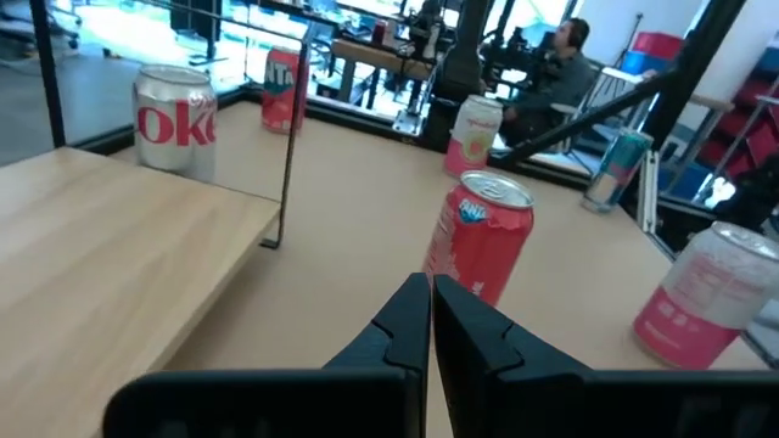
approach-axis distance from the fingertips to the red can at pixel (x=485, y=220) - 6.3 inches
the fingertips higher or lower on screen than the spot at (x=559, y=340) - Higher
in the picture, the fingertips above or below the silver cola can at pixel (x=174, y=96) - Below
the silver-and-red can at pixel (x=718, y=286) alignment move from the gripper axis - Right by 9.9 inches, then down by 3.9 inches
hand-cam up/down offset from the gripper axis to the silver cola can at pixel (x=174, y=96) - Up by 1.7 inches
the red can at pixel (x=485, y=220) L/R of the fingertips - Right
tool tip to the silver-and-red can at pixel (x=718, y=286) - 12.8 inches
